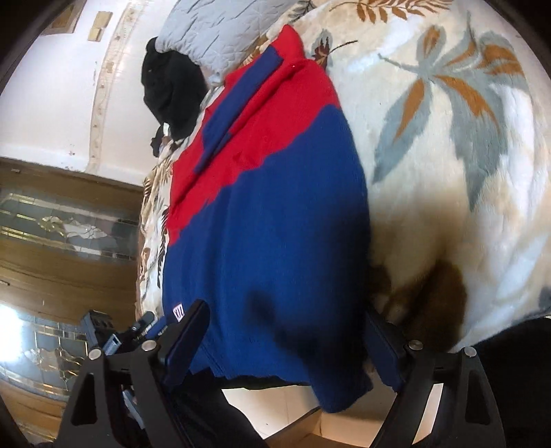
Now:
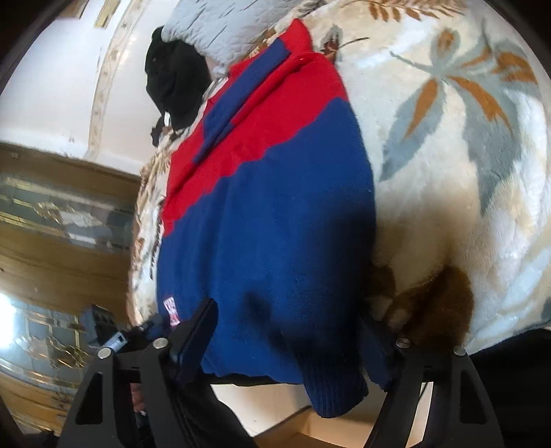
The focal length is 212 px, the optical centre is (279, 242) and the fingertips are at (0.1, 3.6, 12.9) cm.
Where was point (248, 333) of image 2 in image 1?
[255, 335]
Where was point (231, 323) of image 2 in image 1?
[238, 326]
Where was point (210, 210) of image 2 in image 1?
[214, 219]
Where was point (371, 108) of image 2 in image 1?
[362, 112]
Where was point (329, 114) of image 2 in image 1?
[322, 121]
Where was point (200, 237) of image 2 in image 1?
[203, 246]
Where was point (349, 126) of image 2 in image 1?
[342, 132]
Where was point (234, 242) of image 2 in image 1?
[235, 250]
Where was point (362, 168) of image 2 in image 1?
[355, 173]
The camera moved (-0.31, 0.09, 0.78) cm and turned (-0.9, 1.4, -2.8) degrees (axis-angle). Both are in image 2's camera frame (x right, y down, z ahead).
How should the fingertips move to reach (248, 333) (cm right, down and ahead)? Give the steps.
Same point in image 1: (255, 335)
Lens distortion: small
Without the rotation = (255, 335) rotated by (0.9, -1.4, 2.8) degrees = (245, 330)
Disparity in x = 245 - 248 = -3 px, too small to triangulate
Depth by eye: about 14.6 cm
Right of the camera: about -2.3 cm
Down from the camera: about 6.7 cm
Offset = (right, down, depth) - fingertips = (-2.3, 6.7, 14.6) - (0.1, 3.6, 12.9) = (-2.4, 3.1, 1.7) cm
Would closing now pinch that exact spot? no
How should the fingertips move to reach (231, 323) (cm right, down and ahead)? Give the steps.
Same point in image 1: (238, 326)
Lens distortion: small
Without the rotation = (238, 326) rotated by (0.9, -1.4, 2.8) degrees = (229, 320)
Disparity in y = 320 - 323 = -3 px, too small to triangulate
Depth by eye: about 15.7 cm
Right of the camera: about -3.8 cm
Down from the camera: about 6.4 cm
Offset = (right, down, depth) - fingertips = (-3.8, 6.4, 15.7) - (0.1, 3.6, 12.9) = (-3.9, 2.8, 2.8) cm
Would closing now pinch that exact spot? no
